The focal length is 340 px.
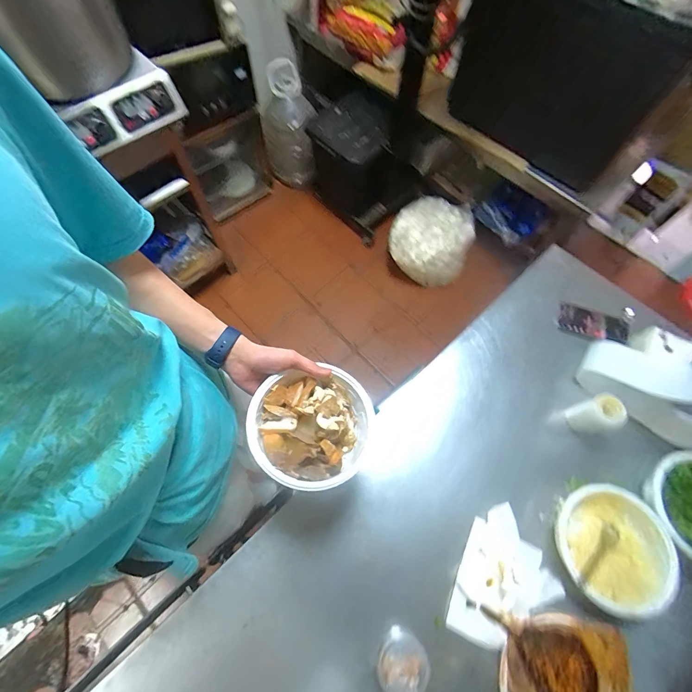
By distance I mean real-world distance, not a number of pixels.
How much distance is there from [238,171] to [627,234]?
2.184 metres

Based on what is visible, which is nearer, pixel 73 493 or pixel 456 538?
pixel 73 493

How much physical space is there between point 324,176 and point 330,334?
896mm

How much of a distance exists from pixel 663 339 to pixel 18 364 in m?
0.934

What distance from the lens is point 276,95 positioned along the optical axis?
5.473ft

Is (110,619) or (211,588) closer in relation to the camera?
(211,588)

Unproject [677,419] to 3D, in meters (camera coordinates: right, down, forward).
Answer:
(0.635, 0.141, 0.651)

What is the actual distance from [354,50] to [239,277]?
4.067 feet

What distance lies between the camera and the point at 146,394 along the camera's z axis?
338mm

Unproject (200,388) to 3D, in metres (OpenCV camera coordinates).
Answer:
(-0.191, 0.056, 0.446)

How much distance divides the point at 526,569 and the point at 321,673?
1.151 feet

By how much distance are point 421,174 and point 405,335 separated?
3.114 feet

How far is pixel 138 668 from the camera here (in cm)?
48.1

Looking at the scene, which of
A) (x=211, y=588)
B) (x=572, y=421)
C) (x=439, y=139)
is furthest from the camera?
(x=439, y=139)

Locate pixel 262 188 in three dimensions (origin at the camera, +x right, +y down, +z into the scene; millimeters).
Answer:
(-473, -892, 1921)

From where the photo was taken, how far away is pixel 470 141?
1.484 metres

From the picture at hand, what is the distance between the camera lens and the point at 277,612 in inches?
21.13

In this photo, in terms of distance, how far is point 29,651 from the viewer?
1.055m

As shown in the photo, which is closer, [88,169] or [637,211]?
[88,169]

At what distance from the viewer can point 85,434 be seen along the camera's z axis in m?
0.253

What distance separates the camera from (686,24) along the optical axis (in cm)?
72.3

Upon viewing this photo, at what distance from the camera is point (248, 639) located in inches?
20.24

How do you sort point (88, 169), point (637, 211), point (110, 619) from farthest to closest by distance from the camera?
point (637, 211) → point (110, 619) → point (88, 169)
